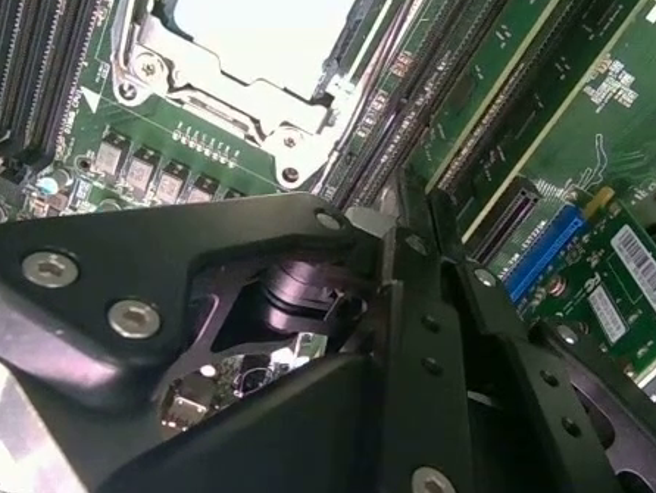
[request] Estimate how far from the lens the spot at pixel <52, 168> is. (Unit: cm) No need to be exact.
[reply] 20cm
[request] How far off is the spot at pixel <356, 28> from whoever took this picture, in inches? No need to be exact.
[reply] 6in
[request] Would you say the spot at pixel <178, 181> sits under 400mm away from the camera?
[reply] yes
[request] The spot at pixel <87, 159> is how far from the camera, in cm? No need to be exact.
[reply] 20cm
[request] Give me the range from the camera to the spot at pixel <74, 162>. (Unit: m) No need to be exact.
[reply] 0.20m
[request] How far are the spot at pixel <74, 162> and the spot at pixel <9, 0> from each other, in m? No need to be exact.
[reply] 0.05m
